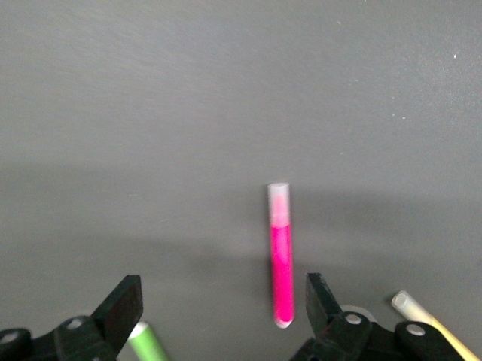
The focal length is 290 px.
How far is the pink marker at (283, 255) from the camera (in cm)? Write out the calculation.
Physical span ≈ 1.8 cm
Opposite edges: (271, 256), (291, 255)
Span in pixels = √((291 − 271)² + (256 − 255)²) = 20 px
Depth = focal length × physical span ÷ span in pixels = 290 × 1.8 ÷ 20 = 26.1 cm
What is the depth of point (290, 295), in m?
0.262
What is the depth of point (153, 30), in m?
0.228
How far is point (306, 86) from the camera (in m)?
0.234
